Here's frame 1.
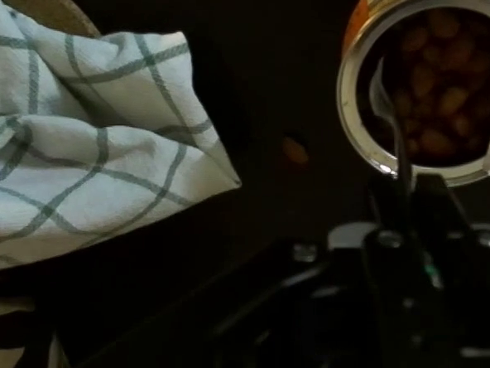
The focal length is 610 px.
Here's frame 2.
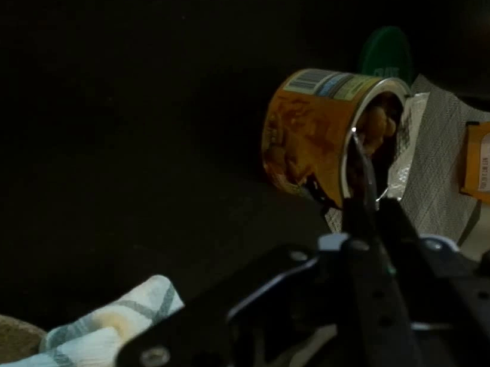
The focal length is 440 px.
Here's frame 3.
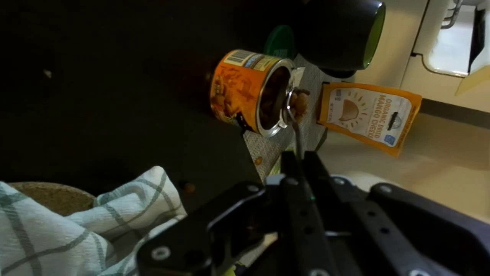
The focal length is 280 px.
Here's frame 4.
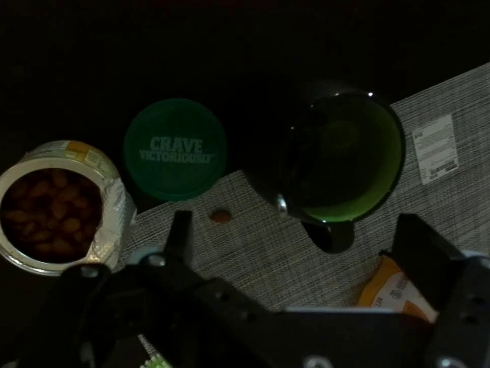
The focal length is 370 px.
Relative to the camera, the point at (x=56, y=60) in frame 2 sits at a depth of 178 mm.
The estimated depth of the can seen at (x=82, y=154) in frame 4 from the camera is 256 mm.
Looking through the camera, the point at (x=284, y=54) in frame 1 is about 308 mm away.
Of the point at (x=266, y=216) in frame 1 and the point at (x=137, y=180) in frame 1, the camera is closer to the point at (x=137, y=180) in frame 1.
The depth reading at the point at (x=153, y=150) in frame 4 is 302 mm.
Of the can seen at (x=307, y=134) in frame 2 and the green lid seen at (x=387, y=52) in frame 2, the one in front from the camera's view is the can.
